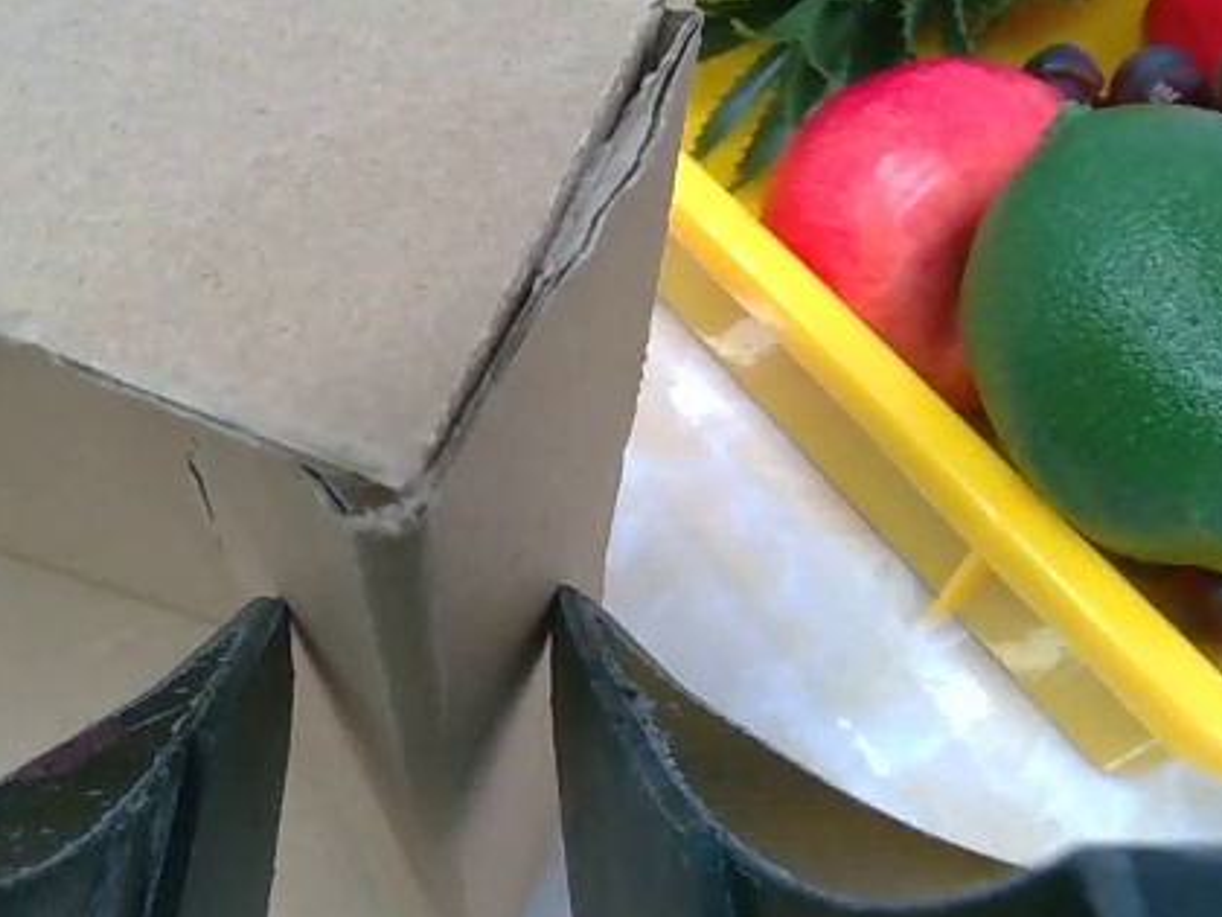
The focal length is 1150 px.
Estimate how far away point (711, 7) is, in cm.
29.6
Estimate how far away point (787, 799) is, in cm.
8.4
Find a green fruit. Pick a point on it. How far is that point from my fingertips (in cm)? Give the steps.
Where the fingertips would meet: pixel (422, 624), depth ≈ 14.9 cm
Green fruit: pixel (1171, 292), depth ≈ 17.8 cm
Ahead = object depth − fingertip depth = 17.8 − 14.9 = 2.9 cm
Right of the fingertips ≈ 11.7 cm
Down from the fingertips ≈ -4.8 cm
Total distance = √(ahead² + right² + down²) = √(2.9² + 11.7² + (-4.8)²) = 13.0 cm
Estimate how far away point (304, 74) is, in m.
0.118
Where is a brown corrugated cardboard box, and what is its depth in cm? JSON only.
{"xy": [85, 269], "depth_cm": 10.5}
